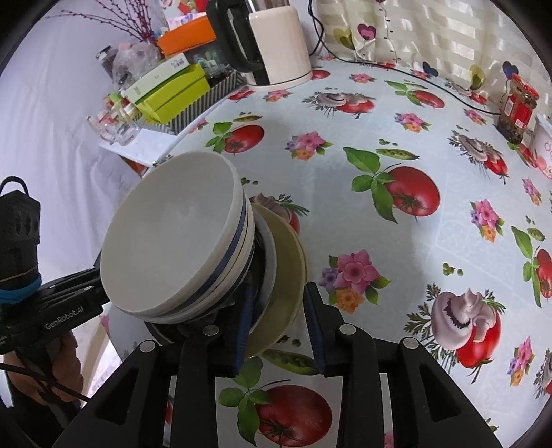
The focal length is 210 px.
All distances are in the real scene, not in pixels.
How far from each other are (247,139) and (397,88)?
0.305 m

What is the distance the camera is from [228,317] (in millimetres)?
85

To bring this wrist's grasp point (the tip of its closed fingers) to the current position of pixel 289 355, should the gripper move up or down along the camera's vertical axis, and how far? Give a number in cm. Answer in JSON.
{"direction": "down", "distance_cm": 6.5}

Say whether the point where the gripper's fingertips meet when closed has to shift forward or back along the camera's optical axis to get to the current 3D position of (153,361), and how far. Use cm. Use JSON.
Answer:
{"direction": "back", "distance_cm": 7.3}

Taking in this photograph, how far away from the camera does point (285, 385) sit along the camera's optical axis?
5.76 inches

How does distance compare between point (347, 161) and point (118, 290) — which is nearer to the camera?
point (118, 290)

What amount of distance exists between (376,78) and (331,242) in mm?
378

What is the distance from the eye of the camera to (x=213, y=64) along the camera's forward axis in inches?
16.28

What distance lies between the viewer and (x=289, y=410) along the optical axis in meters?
0.134

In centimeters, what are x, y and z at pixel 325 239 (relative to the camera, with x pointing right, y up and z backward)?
(4.6, -0.5, -19.5)

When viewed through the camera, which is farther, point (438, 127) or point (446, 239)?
point (438, 127)

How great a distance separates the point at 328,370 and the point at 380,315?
0.113m

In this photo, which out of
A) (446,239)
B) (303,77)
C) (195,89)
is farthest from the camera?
(195,89)

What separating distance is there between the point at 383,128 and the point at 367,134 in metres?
0.029

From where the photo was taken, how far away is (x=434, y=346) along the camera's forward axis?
12.3 centimetres

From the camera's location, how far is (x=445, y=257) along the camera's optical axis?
15.2 centimetres

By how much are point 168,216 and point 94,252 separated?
1.155m

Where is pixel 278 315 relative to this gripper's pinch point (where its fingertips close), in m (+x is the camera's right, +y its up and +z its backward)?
(0.001, -0.023, -0.018)

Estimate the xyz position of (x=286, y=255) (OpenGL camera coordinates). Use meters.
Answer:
(0.009, -0.016, -0.166)

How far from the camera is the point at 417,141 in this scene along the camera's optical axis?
216 mm

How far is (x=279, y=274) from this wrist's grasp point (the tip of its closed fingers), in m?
0.032

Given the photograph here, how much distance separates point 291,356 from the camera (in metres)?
0.157

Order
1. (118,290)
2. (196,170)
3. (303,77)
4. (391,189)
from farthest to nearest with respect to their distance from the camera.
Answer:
(303,77)
(391,189)
(196,170)
(118,290)

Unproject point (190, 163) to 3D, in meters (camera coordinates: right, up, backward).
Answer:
(-0.055, 0.046, -0.124)

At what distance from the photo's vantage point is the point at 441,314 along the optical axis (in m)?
0.133

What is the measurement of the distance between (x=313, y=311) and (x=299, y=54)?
434 millimetres

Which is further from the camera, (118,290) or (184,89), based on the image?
(184,89)
